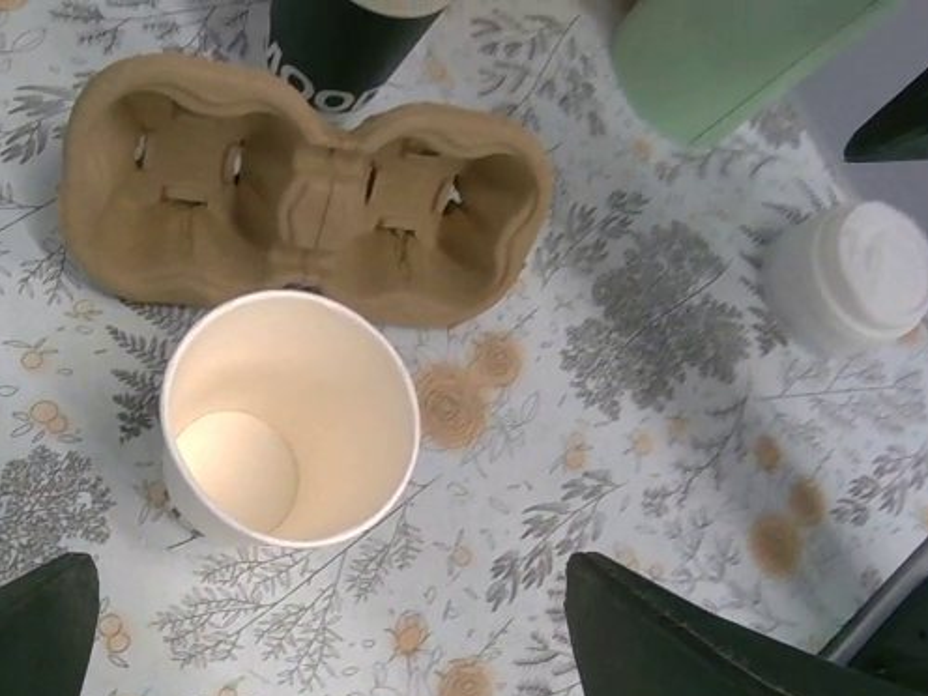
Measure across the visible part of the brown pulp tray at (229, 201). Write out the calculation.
True span ≈ 21.4 cm
Edges: (64, 169), (544, 215)
Span in the image = √((544 − 64)² + (215 − 169)²) = 482 px
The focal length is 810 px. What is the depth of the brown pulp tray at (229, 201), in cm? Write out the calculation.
Depth = focal length × true span / span in the image = 810 × 21.4 / 482 = 36.0 cm
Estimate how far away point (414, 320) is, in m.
0.409
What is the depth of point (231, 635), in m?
0.354
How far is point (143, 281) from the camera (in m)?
0.358
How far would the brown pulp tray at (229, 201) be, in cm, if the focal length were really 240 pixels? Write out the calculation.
Depth = focal length × true span / span in the image = 240 × 21.4 / 482 = 10.7 cm
